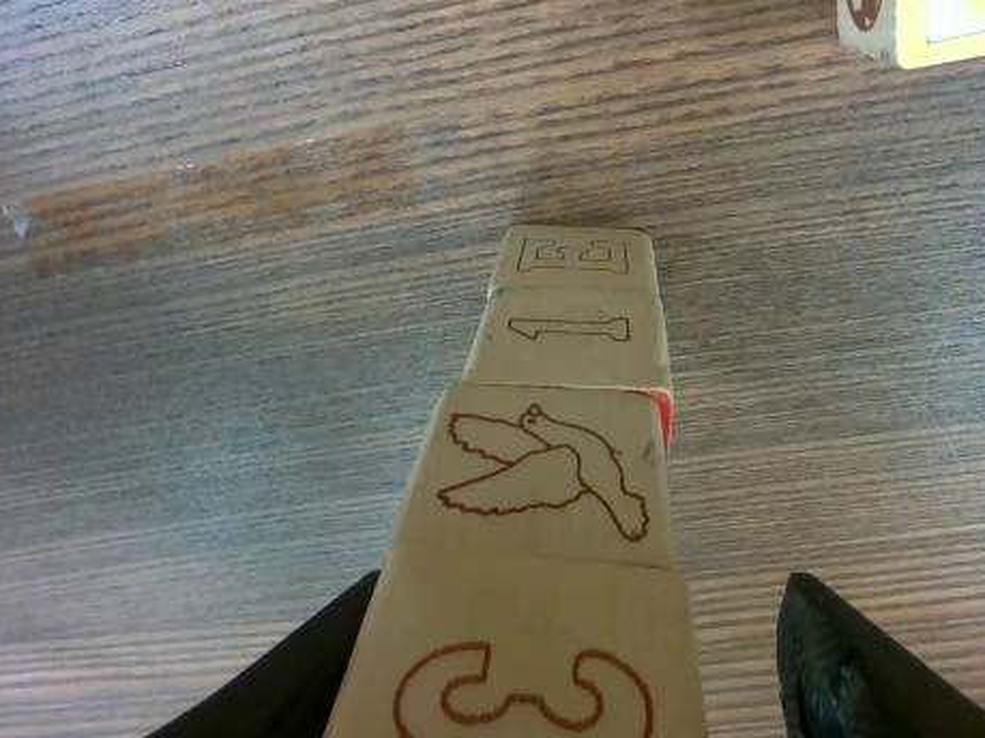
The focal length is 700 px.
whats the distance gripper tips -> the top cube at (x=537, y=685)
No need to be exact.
About 4 cm from the top cube at (x=537, y=685).
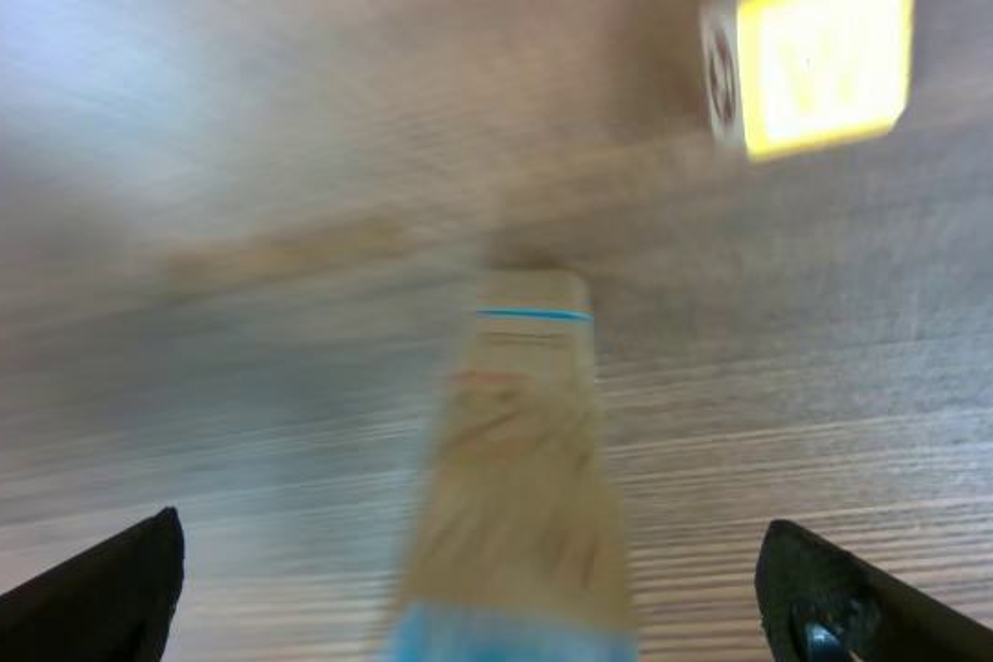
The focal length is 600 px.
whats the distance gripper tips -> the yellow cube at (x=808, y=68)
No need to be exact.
About 11 cm from the yellow cube at (x=808, y=68).
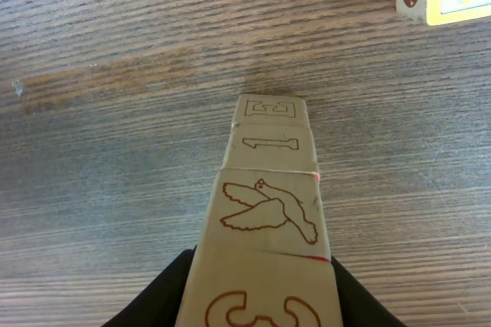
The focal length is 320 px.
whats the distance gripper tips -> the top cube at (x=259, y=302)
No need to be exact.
About 3 cm from the top cube at (x=259, y=302).
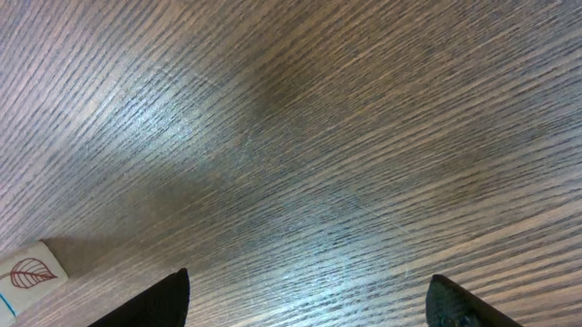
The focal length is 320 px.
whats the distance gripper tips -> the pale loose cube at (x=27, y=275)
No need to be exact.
About 18 cm from the pale loose cube at (x=27, y=275).
